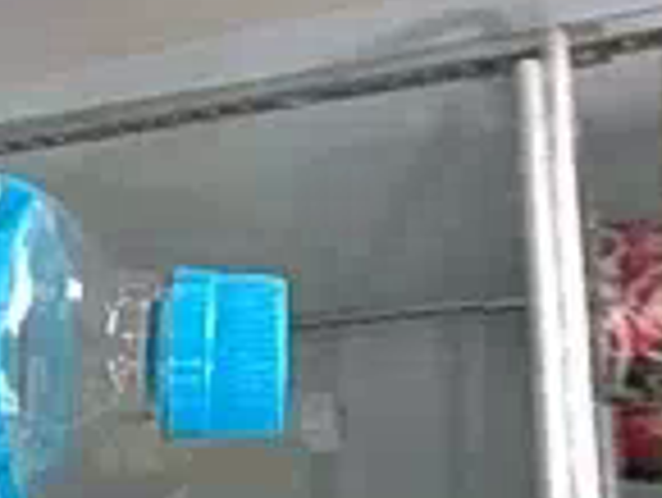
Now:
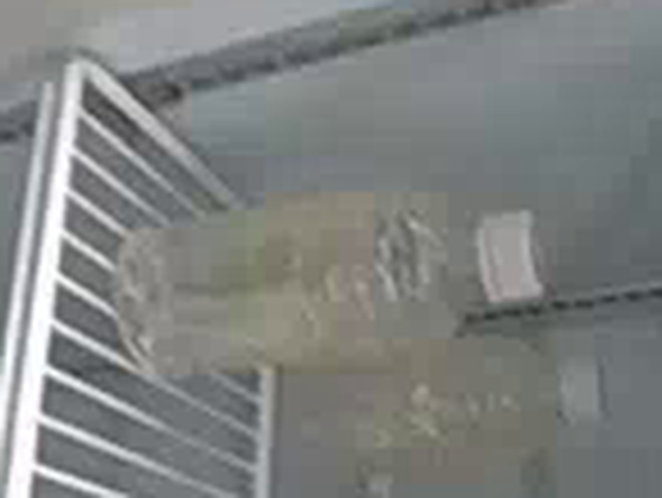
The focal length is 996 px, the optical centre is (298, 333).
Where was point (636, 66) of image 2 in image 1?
[353, 157]
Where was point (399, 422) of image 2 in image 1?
[166, 451]
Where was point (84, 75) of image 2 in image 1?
out of view
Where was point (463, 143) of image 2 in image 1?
[218, 205]
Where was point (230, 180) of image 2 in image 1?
hidden
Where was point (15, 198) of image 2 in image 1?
out of view
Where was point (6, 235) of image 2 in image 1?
out of view
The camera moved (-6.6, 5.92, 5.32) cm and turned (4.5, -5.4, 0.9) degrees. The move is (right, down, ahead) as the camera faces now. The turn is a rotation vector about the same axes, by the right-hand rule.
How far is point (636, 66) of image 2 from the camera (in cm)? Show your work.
In image 1: (353, 157)
Lens distortion: small
With the camera's turn undone = (353, 157) rotated by (-4.5, 5.4, -0.9) degrees = (445, 234)
Shift in x = 445 - 636 = -191 px
Pixels from centre = 445 - 298 = 147 px
Depth = (focal length · move right - pixels from centre · move ahead) / shift = (996 · (-6.6) - 147 · 5.32) / (-191) = (-6573.6 - 782.04) / (-191) = -7355.64 / (-191) = 38.5 cm
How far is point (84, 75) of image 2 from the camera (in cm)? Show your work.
In image 1: out of view, so can't triangulate
Depth by eye ≈ 37.1 cm
